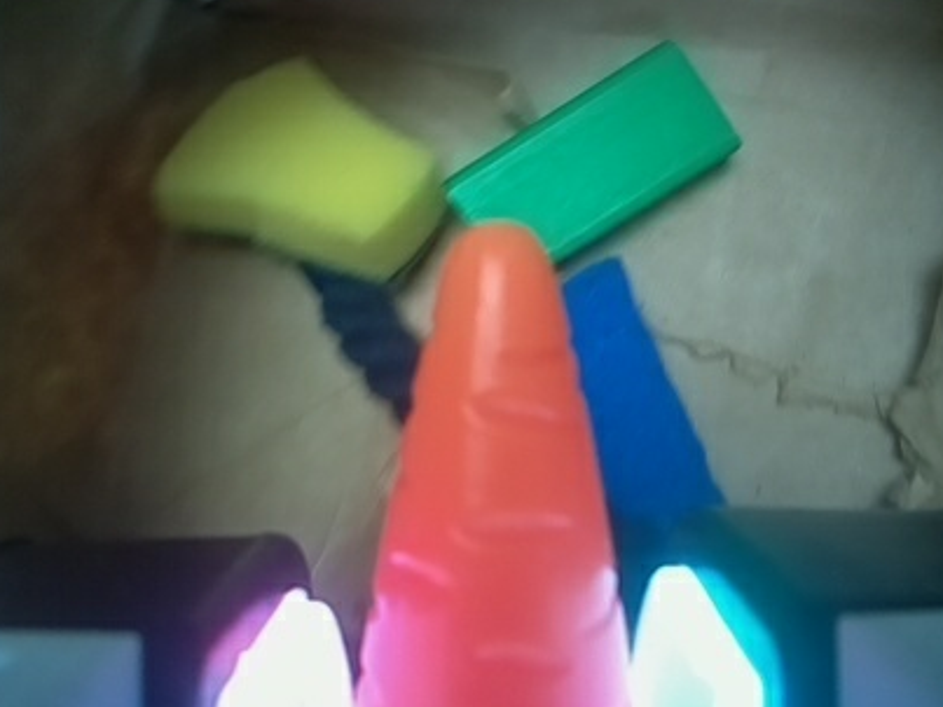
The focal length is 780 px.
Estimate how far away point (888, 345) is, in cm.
16.9
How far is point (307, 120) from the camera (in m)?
0.187
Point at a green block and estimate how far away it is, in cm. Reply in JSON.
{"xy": [649, 127], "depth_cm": 17.2}
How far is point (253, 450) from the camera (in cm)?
19.5
